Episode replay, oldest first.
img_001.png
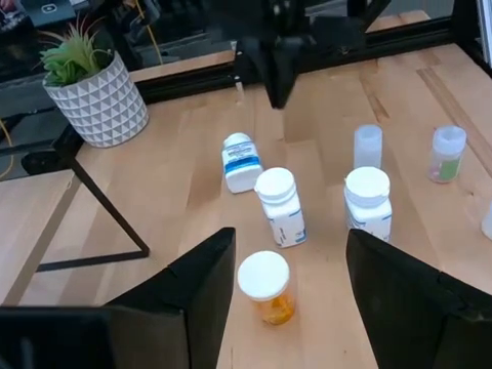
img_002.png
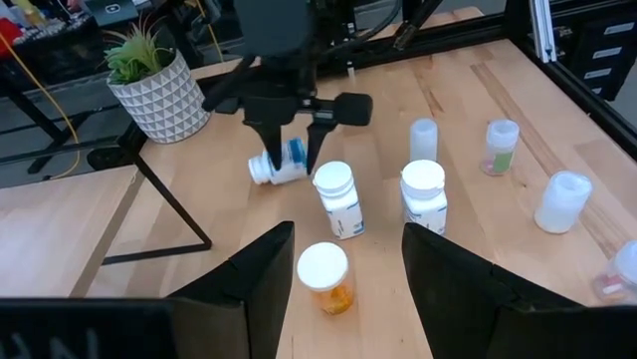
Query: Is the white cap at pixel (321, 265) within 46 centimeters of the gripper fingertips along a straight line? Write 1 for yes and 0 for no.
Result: 1
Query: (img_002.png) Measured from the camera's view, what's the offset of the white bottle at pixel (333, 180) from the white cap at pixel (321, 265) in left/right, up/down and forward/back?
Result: 1.1 centimeters to the right, then 7.5 centimeters up, then 4.2 centimeters forward.
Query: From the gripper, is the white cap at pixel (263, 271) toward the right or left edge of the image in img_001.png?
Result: Left.
